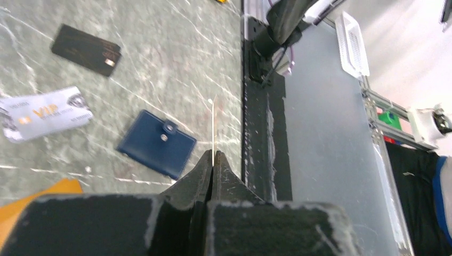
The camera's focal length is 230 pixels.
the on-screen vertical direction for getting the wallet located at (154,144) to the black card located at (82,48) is up
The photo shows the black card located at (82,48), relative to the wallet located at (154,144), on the left.
